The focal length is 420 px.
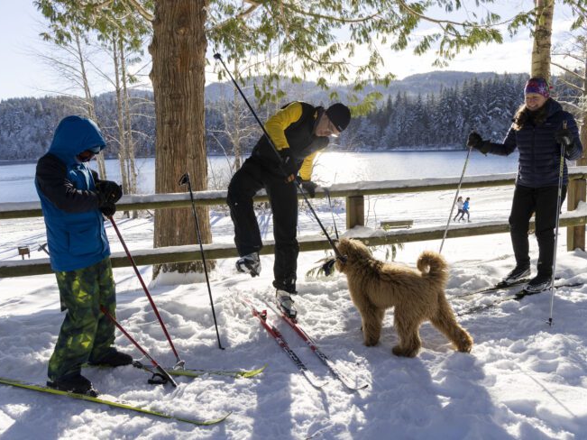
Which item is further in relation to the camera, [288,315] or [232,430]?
[288,315]

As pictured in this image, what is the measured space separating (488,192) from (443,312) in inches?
1276

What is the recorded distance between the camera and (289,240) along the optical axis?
3779 mm

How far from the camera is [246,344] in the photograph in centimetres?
335

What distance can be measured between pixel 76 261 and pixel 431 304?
2.44m

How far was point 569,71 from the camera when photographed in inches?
693

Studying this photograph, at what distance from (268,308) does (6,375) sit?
2084 millimetres

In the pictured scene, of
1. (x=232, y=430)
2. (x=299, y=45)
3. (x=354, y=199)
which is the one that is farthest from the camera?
(x=299, y=45)

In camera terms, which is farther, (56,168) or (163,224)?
(163,224)

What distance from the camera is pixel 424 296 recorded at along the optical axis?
300cm

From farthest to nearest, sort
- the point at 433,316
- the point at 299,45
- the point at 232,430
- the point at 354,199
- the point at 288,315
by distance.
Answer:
the point at 299,45
the point at 354,199
the point at 288,315
the point at 433,316
the point at 232,430

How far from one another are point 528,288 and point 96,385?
3954 millimetres

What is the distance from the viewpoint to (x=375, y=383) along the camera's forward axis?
9.05 feet

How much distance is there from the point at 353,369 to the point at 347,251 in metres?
0.88

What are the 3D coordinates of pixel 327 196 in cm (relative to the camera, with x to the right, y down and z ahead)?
(35, -25, 433)

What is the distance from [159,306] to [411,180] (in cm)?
309

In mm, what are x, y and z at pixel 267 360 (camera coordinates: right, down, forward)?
(-196, 1044, 3106)

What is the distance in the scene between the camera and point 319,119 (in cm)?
367

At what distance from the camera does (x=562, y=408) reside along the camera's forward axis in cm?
240

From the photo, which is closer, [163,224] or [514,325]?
[514,325]

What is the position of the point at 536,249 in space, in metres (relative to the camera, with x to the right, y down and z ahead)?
(3.32, 0.40, 5.74)

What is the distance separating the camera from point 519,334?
11.2 ft

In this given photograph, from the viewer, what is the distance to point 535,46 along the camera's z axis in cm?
695
